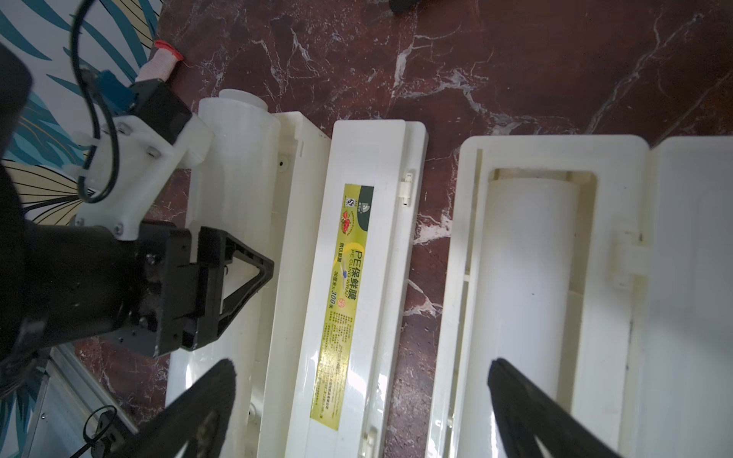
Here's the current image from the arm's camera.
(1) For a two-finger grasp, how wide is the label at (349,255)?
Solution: ~3.0 centimetres
